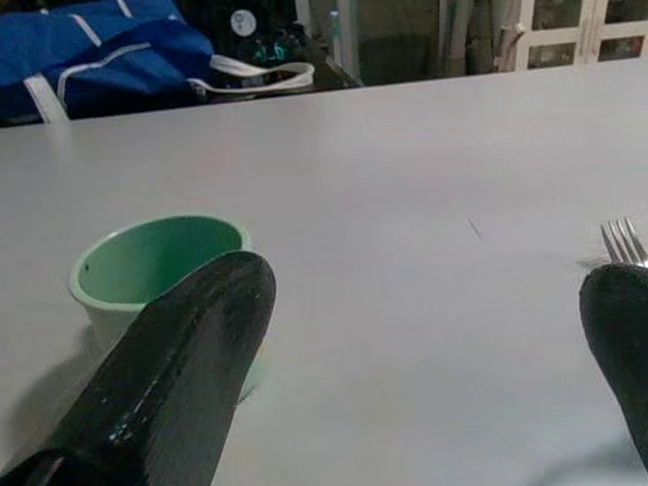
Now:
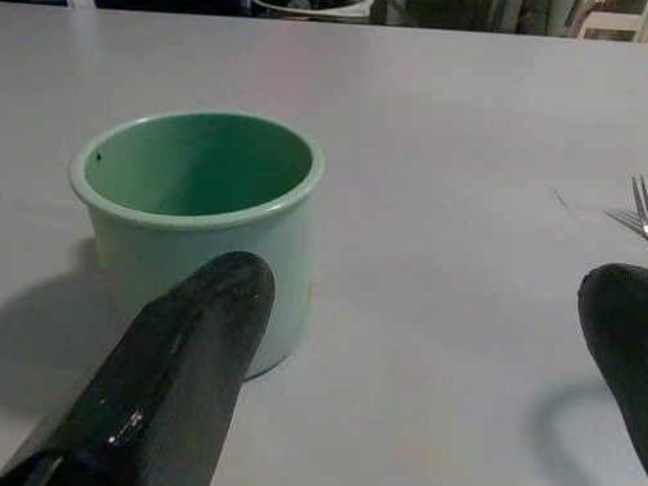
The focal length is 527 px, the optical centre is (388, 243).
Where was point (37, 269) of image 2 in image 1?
[51, 361]
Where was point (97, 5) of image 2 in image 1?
[70, 117]
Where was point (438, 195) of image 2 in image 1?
[371, 243]
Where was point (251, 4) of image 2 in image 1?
[206, 91]
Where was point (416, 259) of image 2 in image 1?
[353, 301]
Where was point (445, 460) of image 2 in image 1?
[373, 453]
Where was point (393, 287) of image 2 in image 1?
[334, 328]
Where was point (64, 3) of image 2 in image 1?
[41, 120]
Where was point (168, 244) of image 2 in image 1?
hidden
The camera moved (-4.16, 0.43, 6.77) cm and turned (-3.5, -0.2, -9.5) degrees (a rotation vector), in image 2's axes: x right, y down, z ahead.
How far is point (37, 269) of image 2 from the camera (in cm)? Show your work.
Match in image 1: (51, 361)
Lens distortion: small
Corrected for the turn = (51, 361) rotated by (3.5, 0.2, 9.5) degrees = (44, 271)
Shift in x = 44 − 37 = 7 px, too small to triangulate
Depth by eye ≈ 24.3 cm
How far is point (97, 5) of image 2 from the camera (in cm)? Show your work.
Match in image 1: (70, 117)
Lens distortion: small
Corrected for the turn = (70, 117) rotated by (3.5, 0.2, 9.5) degrees = (95, 31)
Shift in y = 31 − 5 = 26 px
Pixels from centre = 31 − 243 = -212 px
Depth = (focal length × move down − pixels from centre × move ahead) ÷ shift = (527 × 0.43 − (-212) × 6.77) ÷ 26 = (226.61 − (-1435.24)) ÷ 26 = 1661.85 ÷ 26 = 63.9 cm
